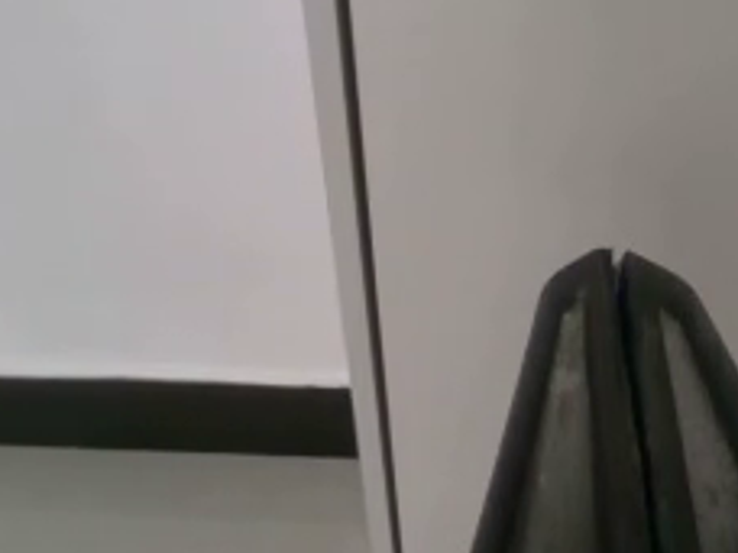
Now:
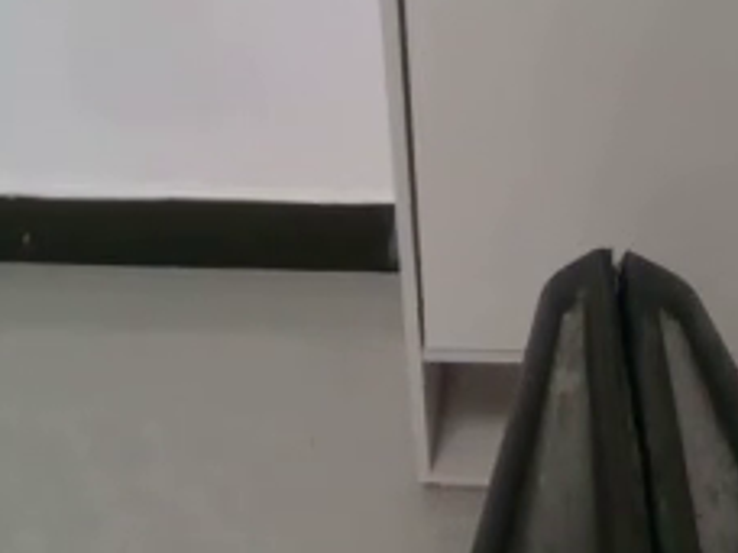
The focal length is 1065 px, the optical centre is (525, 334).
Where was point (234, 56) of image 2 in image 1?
[172, 225]
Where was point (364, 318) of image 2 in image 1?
[337, 534]
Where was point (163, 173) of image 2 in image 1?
[91, 352]
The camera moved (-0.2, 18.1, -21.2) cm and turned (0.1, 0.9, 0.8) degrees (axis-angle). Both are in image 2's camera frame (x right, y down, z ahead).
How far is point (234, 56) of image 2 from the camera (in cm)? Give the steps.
Match in image 1: (172, 225)
Lens distortion: small
Without the rotation = (172, 225) rotated by (-0.1, -0.9, -0.8) degrees = (152, 231)
Shift in y = 231 - 56 = 175 px
Pixels from centre = 231 - 334 = -103 px
Depth = (focal length * move down - pixels from centre * move ahead) / shift = (1065 * 18.1 - (-103) * (-21.2)) / 175 = (19276.5 - 2183.6) / 175 = 17092.9 / 175 = 97.7 cm
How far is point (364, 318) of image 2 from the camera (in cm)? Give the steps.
Match in image 1: (337, 534)
Lens distortion: small
Without the rotation = (337, 534) rotated by (-0.1, -0.9, -0.8) degrees = (322, 539)
Shift in y = 539 - 318 = 221 px
Pixels from centre = 539 - 334 = 205 px
Depth = (focal length * move down - pixels from centre * move ahead) / shift = (1065 * 18.1 - 205 * (-21.2)) / 221 = (19276.5 - (-4346)) / 221 = 23622.5 / 221 = 106.9 cm
